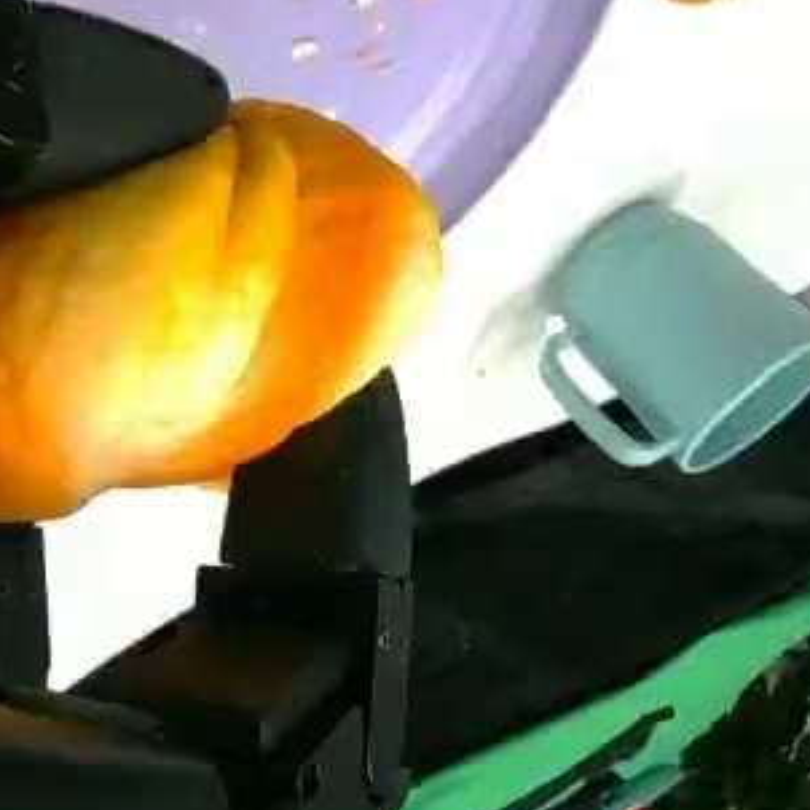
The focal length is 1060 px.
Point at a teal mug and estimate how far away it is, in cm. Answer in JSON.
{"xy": [687, 331], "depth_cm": 40.6}
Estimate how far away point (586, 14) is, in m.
0.282
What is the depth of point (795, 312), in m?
0.399
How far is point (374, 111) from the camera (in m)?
0.295
